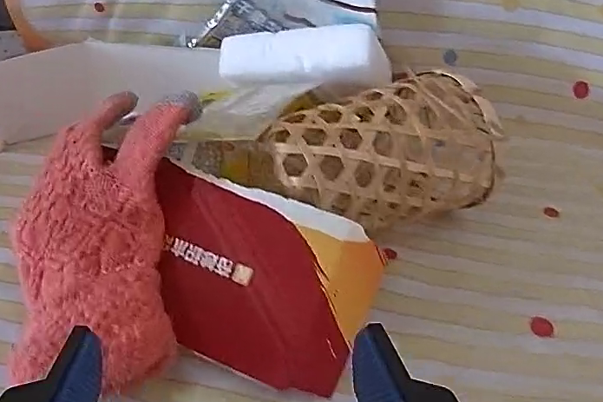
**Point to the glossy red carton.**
(253,299)

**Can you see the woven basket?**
yes

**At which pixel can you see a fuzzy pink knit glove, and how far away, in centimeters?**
(93,255), 23.9 cm

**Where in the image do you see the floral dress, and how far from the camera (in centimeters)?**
I'd need a view that shows the floral dress, and this one doesn't.

